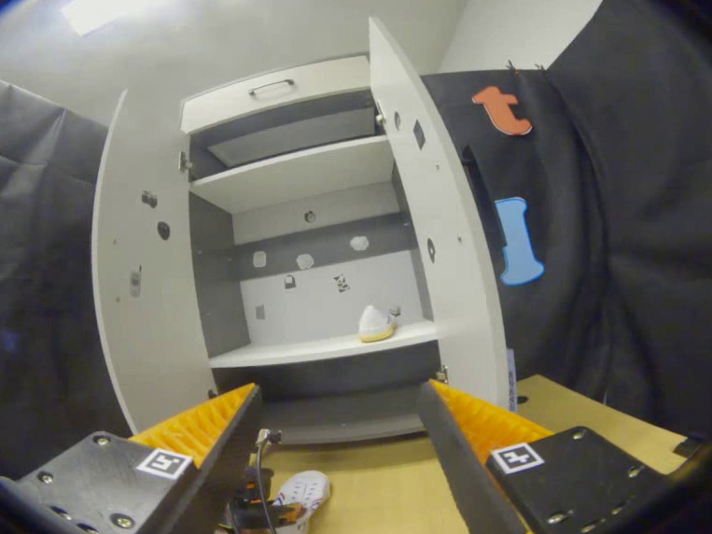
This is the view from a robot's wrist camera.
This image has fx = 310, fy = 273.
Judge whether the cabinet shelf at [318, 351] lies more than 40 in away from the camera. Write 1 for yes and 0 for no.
0
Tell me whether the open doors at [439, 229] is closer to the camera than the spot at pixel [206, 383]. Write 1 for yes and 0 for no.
1
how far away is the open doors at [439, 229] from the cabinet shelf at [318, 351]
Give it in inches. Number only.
13.4
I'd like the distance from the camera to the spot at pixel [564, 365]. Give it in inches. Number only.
35.2
